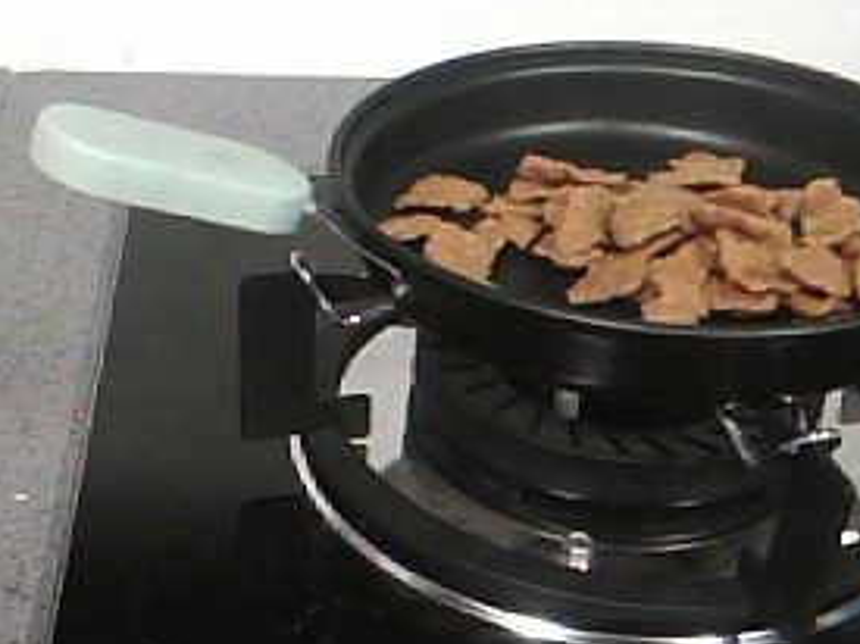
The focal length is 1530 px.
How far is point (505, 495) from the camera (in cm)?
39.5
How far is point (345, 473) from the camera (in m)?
0.406
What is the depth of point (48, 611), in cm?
39.0
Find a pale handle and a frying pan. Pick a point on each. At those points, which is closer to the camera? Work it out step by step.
Pale handle: pixel (111, 154), depth ≈ 32.7 cm
Frying pan: pixel (592, 104), depth ≈ 45.6 cm
Depths: 32.7 < 45.6
Answer: pale handle
